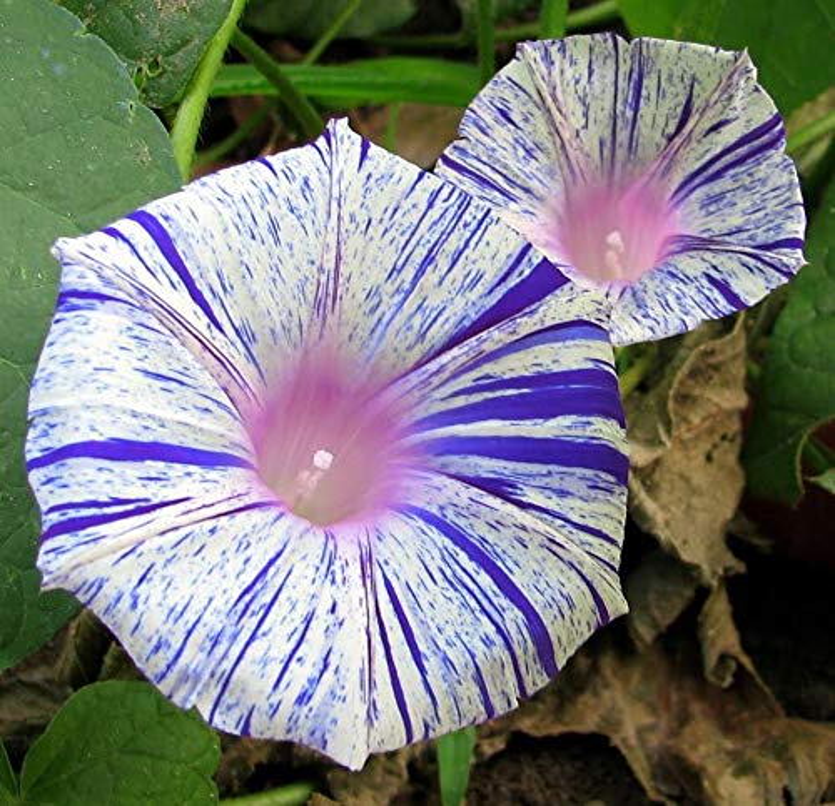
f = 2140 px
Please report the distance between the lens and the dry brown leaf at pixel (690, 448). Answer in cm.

26.9

